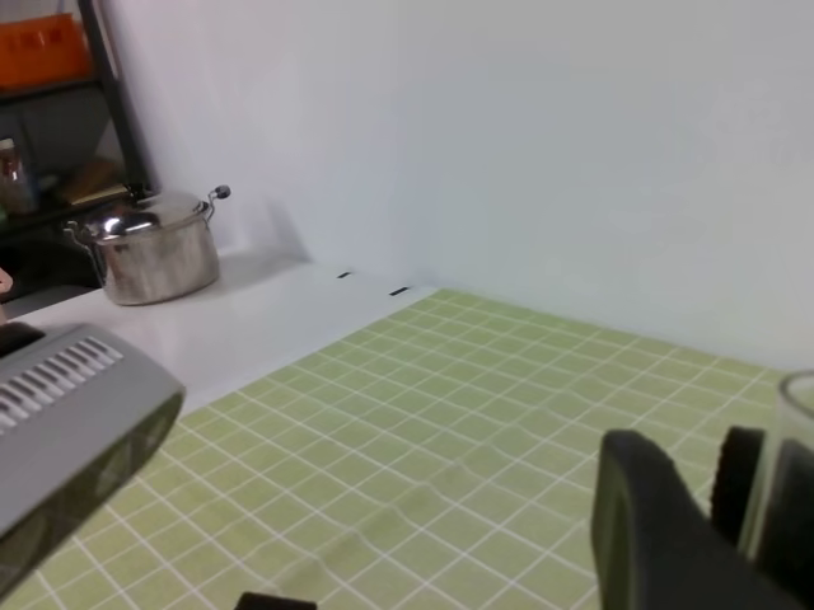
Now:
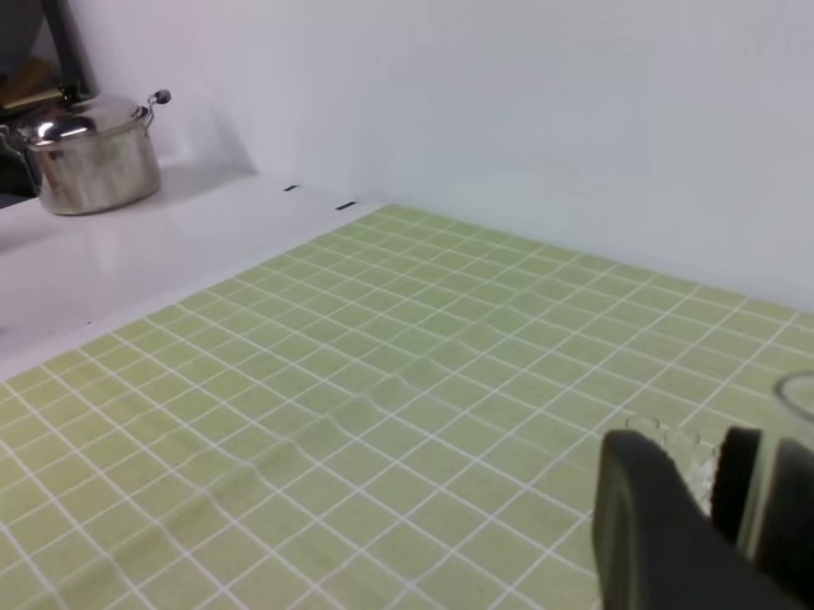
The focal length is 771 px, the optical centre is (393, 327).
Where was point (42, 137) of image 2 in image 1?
[109, 232]
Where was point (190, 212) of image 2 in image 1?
[248, 301]
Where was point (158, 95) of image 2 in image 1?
[218, 191]
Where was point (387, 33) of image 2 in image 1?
[439, 128]
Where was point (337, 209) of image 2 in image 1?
[391, 294]
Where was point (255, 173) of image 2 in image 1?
[309, 261]
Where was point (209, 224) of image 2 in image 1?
[266, 312]
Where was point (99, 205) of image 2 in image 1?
[162, 295]
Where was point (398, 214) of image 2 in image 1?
[452, 299]
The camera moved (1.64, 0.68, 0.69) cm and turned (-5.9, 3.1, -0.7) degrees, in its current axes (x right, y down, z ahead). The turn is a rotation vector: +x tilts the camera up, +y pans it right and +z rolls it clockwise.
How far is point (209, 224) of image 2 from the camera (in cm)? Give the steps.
Match in image 1: (266, 312)
Lens distortion: small
With the camera's turn undone = (266, 312) rotated by (5.9, -3.1, 0.7) degrees = (222, 230)
Parallax in x = 222 - 209 = 13 px
Pixels from centre = 222 - 393 = -171 px
Depth = (focal length * move right - pixels from centre * move ahead) / parallax = (771 * 1.64 - (-171) * 0.69) / 13 = (1264.44 - (-117.99)) / 13 = 1382.43 / 13 = 106.3 cm
